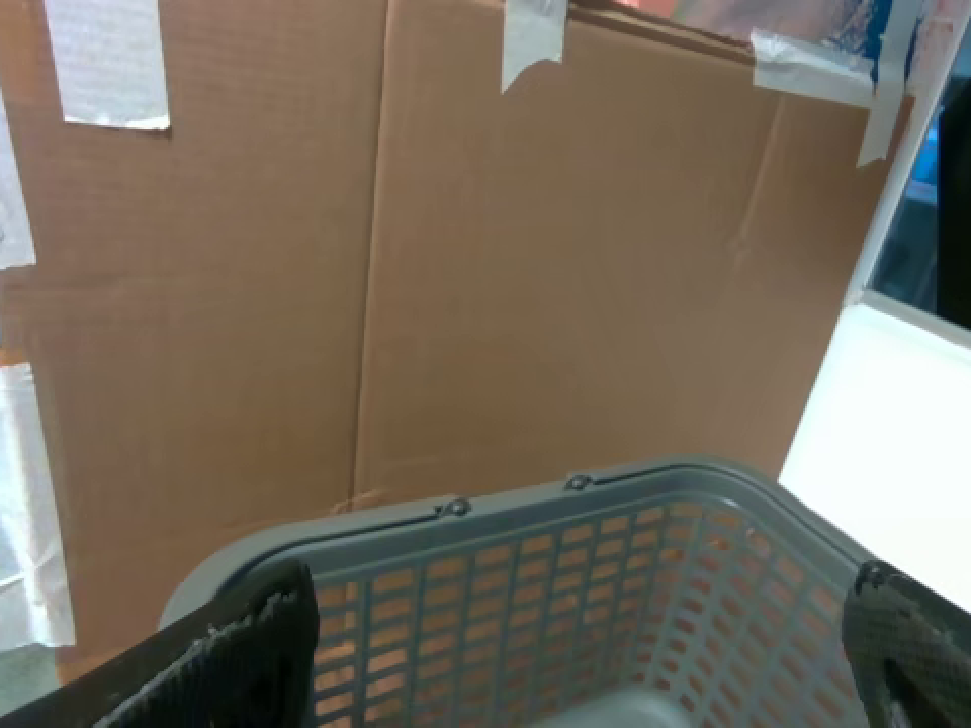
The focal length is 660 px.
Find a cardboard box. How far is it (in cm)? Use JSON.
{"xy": [407, 286], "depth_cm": 48.2}
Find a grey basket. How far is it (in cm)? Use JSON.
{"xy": [615, 597], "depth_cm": 53.6}
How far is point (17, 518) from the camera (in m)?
0.412
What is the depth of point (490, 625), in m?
0.464
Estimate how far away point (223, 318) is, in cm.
42.1
